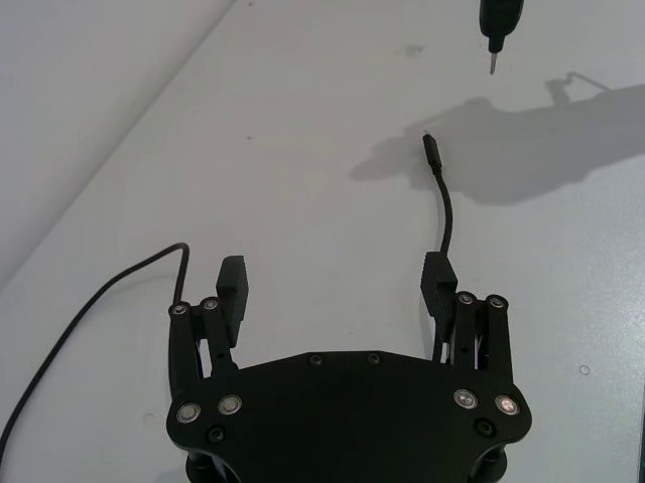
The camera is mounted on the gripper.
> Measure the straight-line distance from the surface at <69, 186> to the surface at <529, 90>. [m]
~0.473 m.
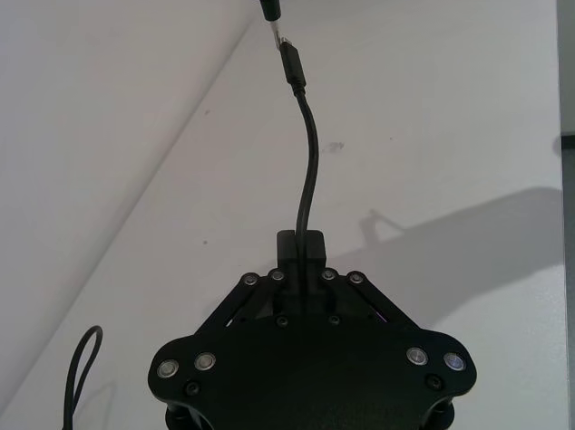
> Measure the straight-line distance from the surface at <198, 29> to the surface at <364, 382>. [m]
~0.674 m.
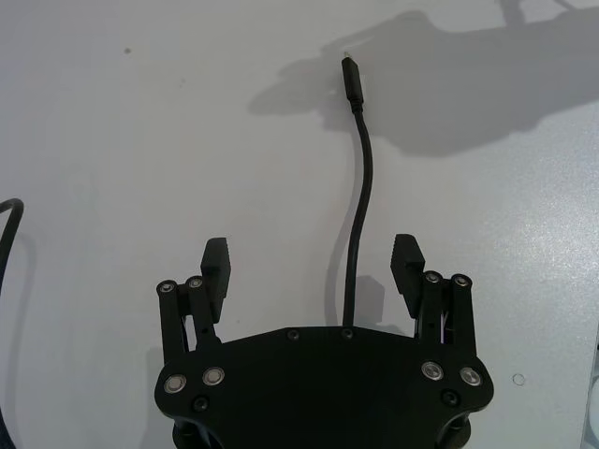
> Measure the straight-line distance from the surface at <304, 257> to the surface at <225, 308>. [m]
~0.050 m.
